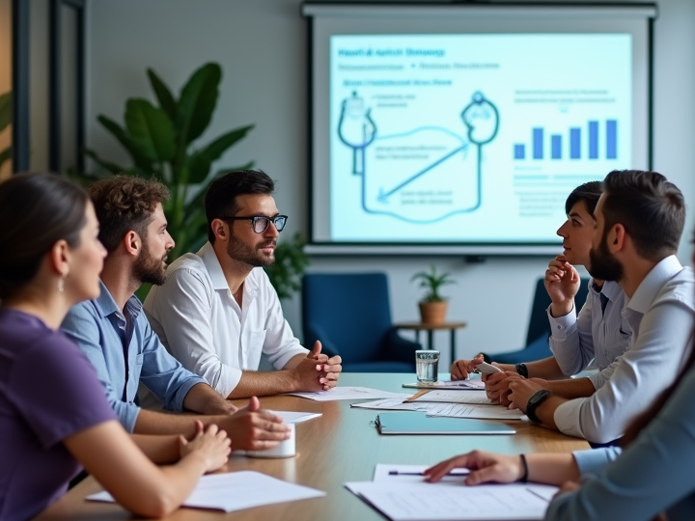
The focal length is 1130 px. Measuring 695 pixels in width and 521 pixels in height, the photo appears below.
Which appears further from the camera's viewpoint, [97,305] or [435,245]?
[435,245]

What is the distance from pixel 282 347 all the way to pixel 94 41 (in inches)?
165

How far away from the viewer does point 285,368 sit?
374cm

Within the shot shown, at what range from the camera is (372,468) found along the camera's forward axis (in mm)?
2263

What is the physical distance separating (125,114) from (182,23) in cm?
81

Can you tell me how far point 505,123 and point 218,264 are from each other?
3835 mm

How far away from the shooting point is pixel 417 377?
3519mm

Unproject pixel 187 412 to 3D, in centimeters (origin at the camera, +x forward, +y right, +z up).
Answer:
(298, -42, -40)

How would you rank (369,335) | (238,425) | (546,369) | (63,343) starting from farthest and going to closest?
(369,335) > (546,369) > (238,425) > (63,343)

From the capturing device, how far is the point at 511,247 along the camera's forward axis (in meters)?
7.08

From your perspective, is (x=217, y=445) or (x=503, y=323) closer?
(x=217, y=445)

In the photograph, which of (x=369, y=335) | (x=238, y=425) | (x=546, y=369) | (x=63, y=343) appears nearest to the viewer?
(x=63, y=343)

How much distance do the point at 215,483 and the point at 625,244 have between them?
117cm

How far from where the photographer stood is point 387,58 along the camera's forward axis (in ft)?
23.3

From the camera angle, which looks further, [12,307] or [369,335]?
[369,335]

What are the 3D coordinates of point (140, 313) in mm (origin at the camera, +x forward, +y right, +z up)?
(2992, -548, -139)

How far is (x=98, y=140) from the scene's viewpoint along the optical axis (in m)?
7.36

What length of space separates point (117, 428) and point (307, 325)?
4540 millimetres

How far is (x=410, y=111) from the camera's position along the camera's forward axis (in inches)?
281

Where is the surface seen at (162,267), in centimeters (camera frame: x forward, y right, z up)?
(299, -49, -2)

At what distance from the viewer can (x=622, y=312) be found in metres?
3.05

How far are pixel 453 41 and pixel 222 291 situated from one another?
12.8 ft

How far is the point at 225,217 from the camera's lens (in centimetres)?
363
